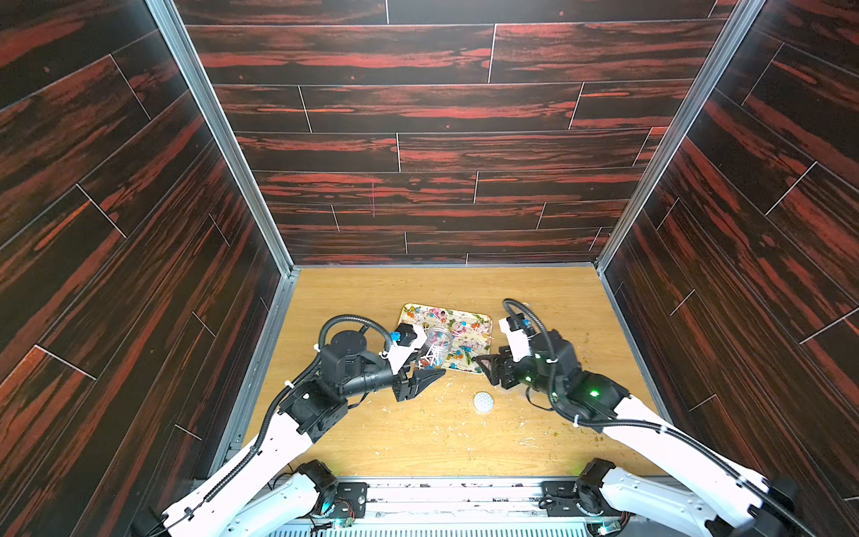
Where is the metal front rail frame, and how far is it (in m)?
(400, 506), 0.750 m
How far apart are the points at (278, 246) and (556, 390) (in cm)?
100.7
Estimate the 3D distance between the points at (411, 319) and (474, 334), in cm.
20.5
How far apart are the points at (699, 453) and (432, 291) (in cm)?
82.5
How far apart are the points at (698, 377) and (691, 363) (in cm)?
3.5
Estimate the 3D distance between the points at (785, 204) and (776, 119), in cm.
17.1
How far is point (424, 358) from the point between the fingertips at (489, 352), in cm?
19.1
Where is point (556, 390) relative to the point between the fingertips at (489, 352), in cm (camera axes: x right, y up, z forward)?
7.9, -3.2, -19.7
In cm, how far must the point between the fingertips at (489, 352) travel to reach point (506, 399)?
22.6
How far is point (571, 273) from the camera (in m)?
1.209
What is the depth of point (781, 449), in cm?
62.1
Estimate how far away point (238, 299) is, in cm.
95.1
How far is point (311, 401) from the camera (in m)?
0.513
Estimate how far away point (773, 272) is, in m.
0.628
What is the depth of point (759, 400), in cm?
66.2
